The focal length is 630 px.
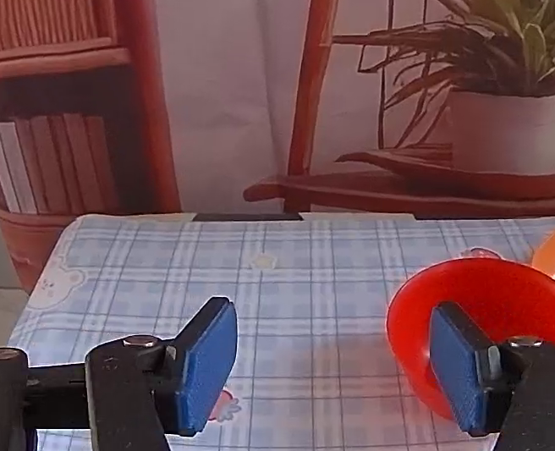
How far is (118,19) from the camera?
0.46 metres

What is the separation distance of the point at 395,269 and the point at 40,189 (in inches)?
13.15

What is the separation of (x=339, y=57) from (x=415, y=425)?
0.28 m

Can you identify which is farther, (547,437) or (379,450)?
(379,450)

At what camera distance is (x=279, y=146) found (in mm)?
533

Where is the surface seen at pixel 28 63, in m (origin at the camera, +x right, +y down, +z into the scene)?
(-0.207, -0.128, 0.477)

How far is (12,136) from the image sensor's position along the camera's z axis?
523mm

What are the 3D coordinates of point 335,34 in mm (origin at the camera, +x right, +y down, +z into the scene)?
(43, -145, 464)

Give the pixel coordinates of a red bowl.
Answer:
(491,322)

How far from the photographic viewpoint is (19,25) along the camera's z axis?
458mm

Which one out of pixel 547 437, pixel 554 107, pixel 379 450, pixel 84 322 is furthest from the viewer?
pixel 554 107

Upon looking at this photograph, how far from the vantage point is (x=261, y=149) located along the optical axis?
0.53m

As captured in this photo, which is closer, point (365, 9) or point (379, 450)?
point (379, 450)

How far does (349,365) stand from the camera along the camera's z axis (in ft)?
1.22

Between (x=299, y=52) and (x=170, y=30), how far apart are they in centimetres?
10.2

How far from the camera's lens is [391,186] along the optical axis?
0.56 meters

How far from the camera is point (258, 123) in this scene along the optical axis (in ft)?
1.70

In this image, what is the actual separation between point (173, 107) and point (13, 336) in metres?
0.22
